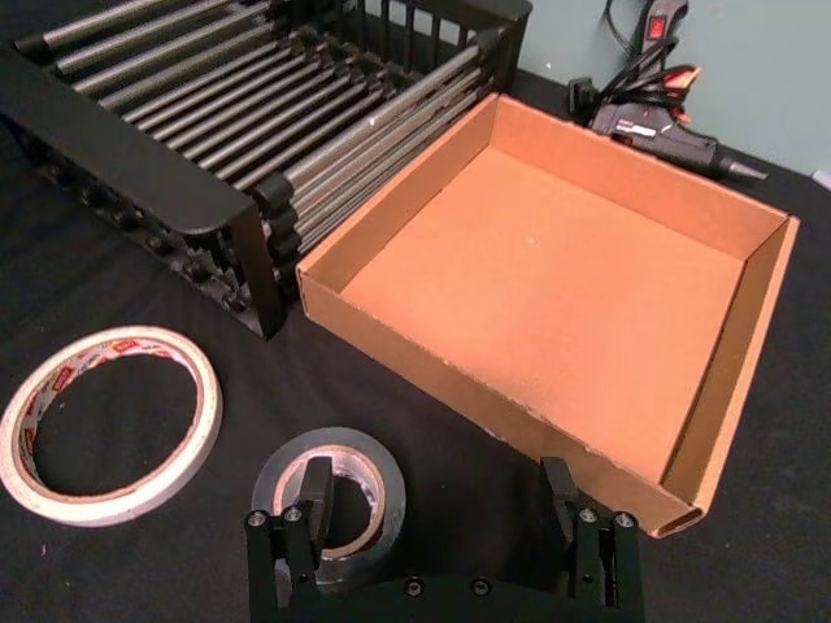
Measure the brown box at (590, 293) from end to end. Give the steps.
Physical span ≈ 20.3 cm
Edge pixels: (401, 173), (747, 392)
Span in pixels = √((747 - 401)² + (392 - 173)²) = 409 px
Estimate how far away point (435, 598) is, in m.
0.12
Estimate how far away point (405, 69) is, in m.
0.39
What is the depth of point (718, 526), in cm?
22.4
